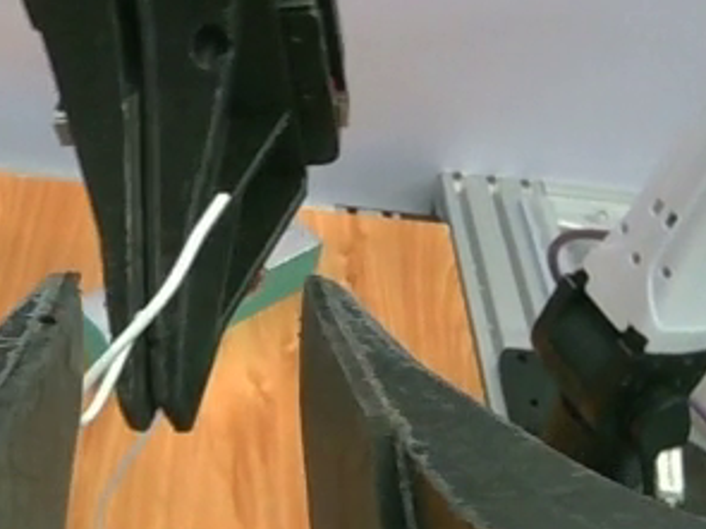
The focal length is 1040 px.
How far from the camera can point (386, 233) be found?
840mm

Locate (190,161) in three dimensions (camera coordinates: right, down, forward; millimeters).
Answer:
(-34, -21, 213)

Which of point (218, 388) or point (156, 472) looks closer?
point (156, 472)

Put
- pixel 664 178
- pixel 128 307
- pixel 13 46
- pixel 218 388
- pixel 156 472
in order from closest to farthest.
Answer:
pixel 128 307 → pixel 664 178 → pixel 156 472 → pixel 218 388 → pixel 13 46

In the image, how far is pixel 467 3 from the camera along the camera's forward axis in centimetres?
81.4

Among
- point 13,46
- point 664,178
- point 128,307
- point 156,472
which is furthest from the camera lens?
point 13,46

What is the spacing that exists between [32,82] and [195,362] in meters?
0.673

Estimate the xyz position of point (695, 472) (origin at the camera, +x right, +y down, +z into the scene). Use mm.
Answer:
(212, 130, 707)

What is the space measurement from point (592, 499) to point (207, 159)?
0.145 m

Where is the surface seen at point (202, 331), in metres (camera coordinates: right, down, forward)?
(-0.033, 0.014, 0.221)

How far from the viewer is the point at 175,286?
213 millimetres

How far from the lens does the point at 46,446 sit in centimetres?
10.9

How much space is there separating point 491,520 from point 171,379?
15.0 centimetres

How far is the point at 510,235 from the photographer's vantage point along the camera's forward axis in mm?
868

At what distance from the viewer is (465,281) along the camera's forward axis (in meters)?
0.817

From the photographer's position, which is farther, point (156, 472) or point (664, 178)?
point (156, 472)

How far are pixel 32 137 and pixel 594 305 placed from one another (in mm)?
505

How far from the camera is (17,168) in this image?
2.838 ft

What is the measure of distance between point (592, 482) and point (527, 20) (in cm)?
77.7

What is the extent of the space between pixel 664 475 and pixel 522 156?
1.048ft

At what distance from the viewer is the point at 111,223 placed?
21.5 centimetres

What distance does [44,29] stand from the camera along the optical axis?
0.210 meters
